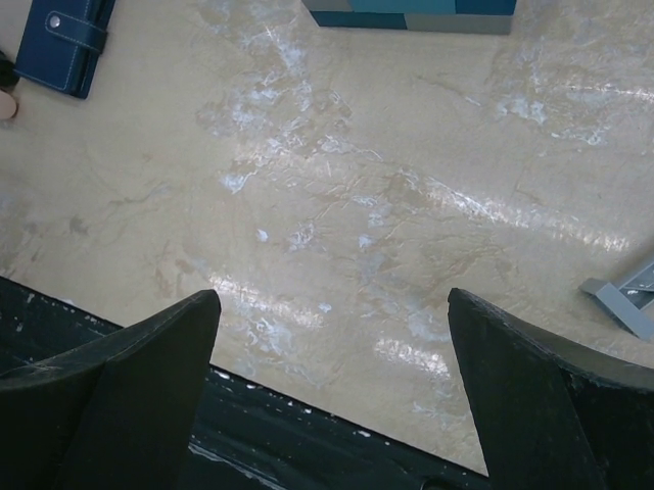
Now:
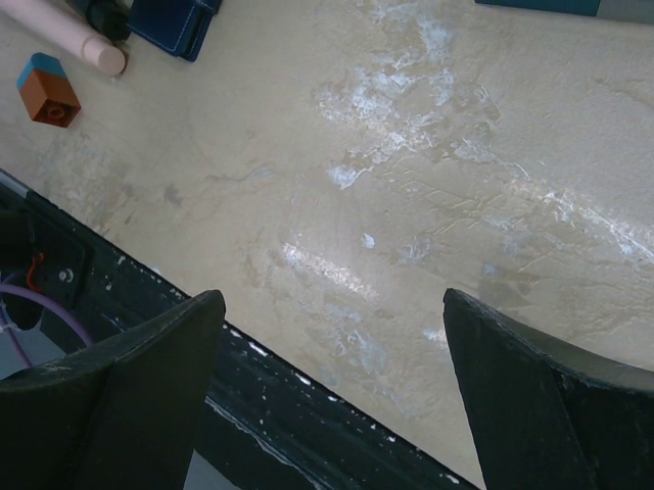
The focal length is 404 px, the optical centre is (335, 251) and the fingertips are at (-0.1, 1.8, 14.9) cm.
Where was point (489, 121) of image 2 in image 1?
[344, 119]
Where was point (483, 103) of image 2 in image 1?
[337, 104]
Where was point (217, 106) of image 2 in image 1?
[112, 136]
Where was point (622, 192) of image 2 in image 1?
[451, 160]
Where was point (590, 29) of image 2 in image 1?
[405, 39]
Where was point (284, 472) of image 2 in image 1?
[215, 468]
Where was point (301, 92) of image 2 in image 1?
[188, 114]
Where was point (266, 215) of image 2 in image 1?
[169, 228]
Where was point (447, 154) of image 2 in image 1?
[315, 150]
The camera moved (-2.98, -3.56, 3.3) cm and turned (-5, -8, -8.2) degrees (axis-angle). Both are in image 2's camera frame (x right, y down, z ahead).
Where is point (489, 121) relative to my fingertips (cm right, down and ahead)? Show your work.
Match in image 1: (344, 119)
Lens distortion: small
With the camera's turn undone = (344, 119) rotated by (5, 8, 8.2) degrees = (425, 83)
Parallax in x = 425 - 489 = -64 px
Pixels from centre = 425 - 335 = 90 px
Depth = (focal length * move right - pixels from centre * move ahead) / parallax = (404 * (-2.98) - 90 * 3.3) / (-64) = (-1203.92 - 297) / (-64) = -1500.92 / (-64) = 23.5 cm
Right of the camera: about 9.1 cm
Down from the camera: about -7.6 cm
Offset = (right, down, depth) - fingertips = (9.1, -7.6, 23.5) - (-0.1, 1.8, 14.9) = (9.2, -9.4, 8.6) cm
Would closing now pinch that exact spot? no
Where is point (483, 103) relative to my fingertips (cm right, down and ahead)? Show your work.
Match in image 1: (337, 104)
Lens distortion: small
With the camera's turn undone = (337, 104) rotated by (5, 8, 8.2) degrees = (420, 66)
Parallax in x = 420 - 483 = -63 px
Pixels from centre = 420 - 335 = 85 px
Depth = (focal length * move right - pixels from centre * move ahead) / parallax = (404 * (-2.98) - 85 * 3.3) / (-63) = (-1203.92 - 280.5) / (-63) = -1484.42 / (-63) = 23.6 cm
Right of the camera: about 8.8 cm
Down from the camera: about -8.7 cm
Offset = (right, down, depth) - fingertips = (8.8, -8.7, 23.6) - (-0.1, 1.8, 14.9) = (8.9, -10.5, 8.7) cm
Would closing now pinch that exact spot? no
